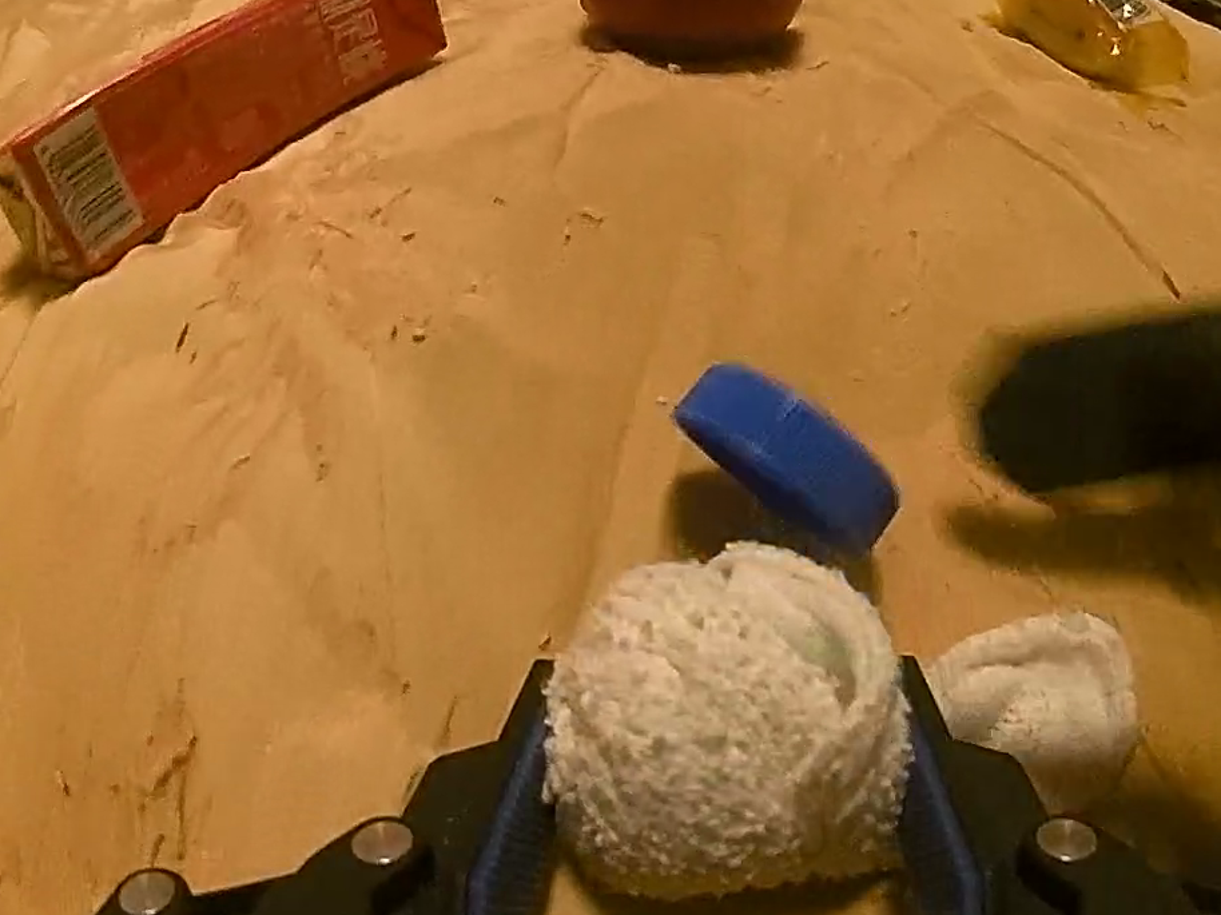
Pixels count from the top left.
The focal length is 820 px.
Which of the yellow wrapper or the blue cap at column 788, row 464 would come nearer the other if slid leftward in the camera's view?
the yellow wrapper
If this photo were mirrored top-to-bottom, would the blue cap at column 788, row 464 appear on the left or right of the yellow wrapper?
left
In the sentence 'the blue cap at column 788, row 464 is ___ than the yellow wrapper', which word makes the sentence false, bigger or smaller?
bigger
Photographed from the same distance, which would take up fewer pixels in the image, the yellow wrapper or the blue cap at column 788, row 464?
the blue cap
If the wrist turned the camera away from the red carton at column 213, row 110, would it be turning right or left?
right
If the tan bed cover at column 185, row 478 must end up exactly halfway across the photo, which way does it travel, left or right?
right
